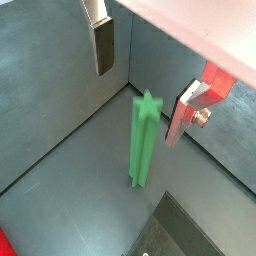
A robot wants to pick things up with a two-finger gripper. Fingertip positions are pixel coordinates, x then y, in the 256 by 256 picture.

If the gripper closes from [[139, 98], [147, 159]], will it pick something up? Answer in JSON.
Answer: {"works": true}

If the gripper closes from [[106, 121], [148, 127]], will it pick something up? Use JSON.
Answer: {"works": false, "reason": "finger_hits_object"}

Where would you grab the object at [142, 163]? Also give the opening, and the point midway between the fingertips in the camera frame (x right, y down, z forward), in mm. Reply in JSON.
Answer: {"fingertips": [[123, 121], [166, 130]], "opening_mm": 56, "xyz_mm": [26, -3, 203]}

